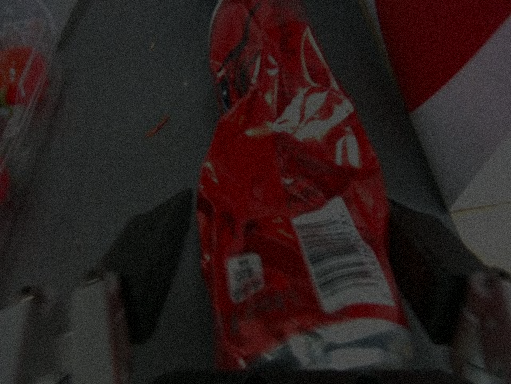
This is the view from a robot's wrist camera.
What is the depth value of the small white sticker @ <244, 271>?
7.8 cm
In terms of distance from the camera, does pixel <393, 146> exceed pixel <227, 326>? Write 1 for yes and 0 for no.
1
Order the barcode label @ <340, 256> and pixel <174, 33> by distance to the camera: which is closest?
the barcode label @ <340, 256>
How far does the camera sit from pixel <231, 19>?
12.7 cm
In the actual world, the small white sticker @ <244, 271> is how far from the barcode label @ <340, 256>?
2.9 cm
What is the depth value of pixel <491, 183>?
10.3 cm
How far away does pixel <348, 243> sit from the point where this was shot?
7.9 cm
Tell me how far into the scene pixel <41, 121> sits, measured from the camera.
17.0 cm
